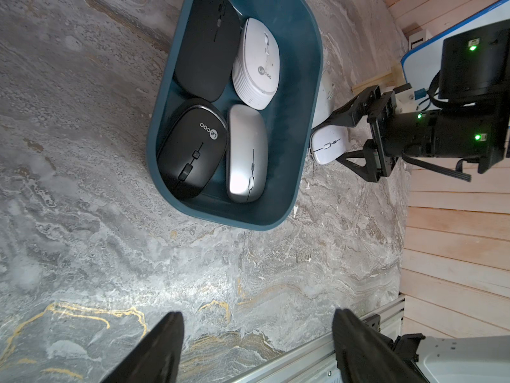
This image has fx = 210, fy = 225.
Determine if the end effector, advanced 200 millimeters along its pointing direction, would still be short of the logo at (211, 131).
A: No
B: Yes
A
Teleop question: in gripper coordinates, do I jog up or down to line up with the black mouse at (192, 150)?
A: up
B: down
A
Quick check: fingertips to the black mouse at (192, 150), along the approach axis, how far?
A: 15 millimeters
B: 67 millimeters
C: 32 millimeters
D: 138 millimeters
D
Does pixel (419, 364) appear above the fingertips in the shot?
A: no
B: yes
A
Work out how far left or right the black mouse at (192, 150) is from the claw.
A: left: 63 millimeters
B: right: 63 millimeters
A
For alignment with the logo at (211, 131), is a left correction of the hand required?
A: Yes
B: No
A
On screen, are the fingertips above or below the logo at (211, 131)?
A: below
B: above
A
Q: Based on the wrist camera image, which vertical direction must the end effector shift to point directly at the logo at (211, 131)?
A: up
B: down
A
